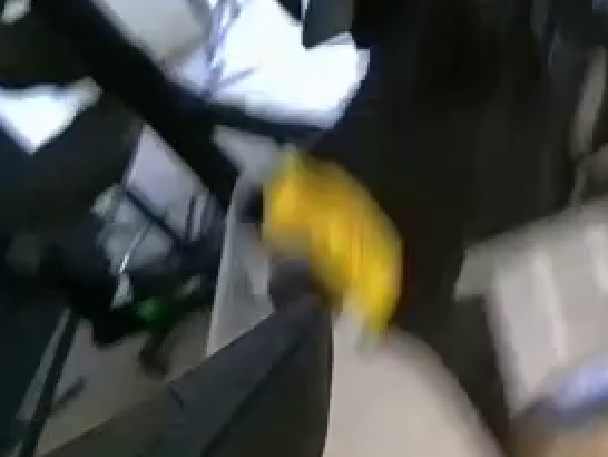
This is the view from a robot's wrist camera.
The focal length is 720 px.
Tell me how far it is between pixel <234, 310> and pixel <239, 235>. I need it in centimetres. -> 8.3 centimeters
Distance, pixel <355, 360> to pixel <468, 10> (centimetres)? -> 52.1 centimeters
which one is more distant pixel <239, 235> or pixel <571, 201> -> pixel <239, 235>
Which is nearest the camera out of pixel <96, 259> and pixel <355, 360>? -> pixel <355, 360>
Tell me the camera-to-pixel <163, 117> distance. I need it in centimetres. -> 66.9 centimeters
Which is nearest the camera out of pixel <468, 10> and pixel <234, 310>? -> pixel <468, 10>
